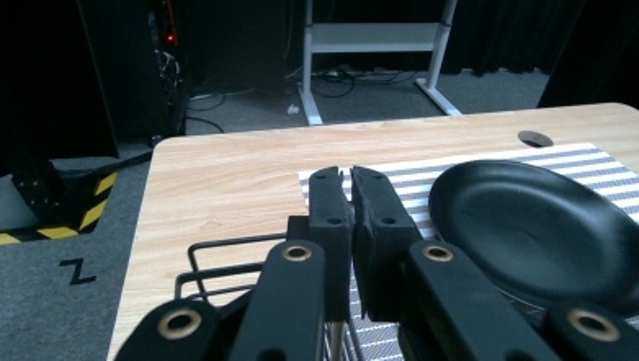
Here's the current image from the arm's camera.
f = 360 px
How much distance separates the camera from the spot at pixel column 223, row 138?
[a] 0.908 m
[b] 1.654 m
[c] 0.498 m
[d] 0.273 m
[c] 0.498 m
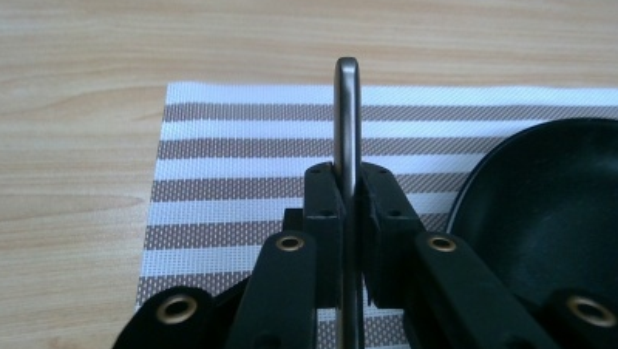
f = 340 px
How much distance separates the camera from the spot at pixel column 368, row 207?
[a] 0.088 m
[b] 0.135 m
[a] 0.088 m
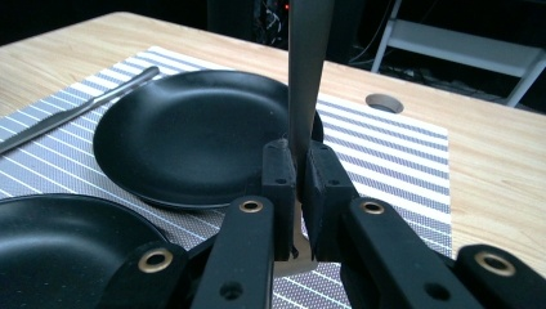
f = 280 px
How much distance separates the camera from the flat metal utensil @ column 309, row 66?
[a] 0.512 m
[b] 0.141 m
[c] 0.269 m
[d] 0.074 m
[d] 0.074 m
